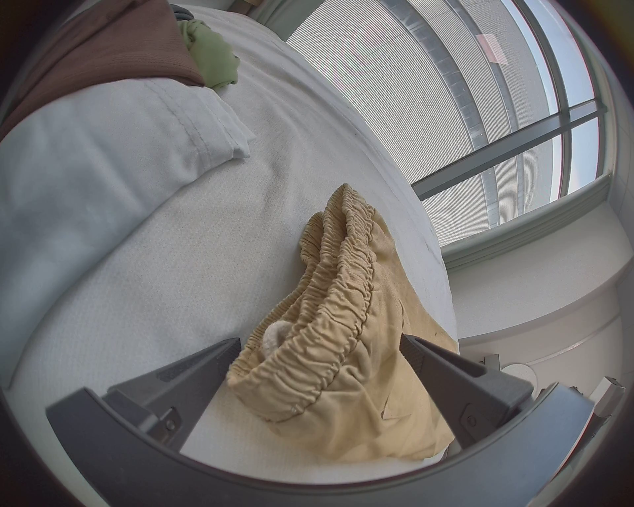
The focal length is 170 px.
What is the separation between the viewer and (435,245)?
92.8cm

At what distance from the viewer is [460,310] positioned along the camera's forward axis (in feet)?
4.561

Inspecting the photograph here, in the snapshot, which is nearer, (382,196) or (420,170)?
(382,196)

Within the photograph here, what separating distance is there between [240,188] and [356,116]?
835mm

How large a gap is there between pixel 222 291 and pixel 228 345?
0.029m

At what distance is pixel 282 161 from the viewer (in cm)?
15.3

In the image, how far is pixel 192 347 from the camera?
0.065 m

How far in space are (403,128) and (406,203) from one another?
0.736 metres

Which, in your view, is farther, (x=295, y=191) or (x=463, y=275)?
(x=463, y=275)

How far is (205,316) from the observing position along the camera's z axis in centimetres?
7.5

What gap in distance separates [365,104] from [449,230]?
1.300m

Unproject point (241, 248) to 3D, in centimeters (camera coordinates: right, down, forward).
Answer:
(-4.7, -0.4, 10.1)

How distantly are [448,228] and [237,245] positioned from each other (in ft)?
5.886

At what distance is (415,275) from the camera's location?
33.5cm

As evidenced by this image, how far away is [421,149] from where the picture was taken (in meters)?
0.970

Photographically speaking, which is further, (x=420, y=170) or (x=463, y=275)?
(x=463, y=275)

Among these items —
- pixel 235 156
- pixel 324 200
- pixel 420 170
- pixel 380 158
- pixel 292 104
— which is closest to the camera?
pixel 235 156

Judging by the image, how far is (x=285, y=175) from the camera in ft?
0.491

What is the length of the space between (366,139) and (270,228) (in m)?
0.577

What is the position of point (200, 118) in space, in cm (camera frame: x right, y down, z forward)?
(-7.0, -8.1, 7.3)

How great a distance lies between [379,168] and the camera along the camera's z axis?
45.4 cm

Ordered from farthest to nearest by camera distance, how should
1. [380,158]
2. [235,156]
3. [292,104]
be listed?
[380,158], [292,104], [235,156]

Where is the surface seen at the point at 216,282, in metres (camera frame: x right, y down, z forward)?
(-0.055, 0.015, 0.085)
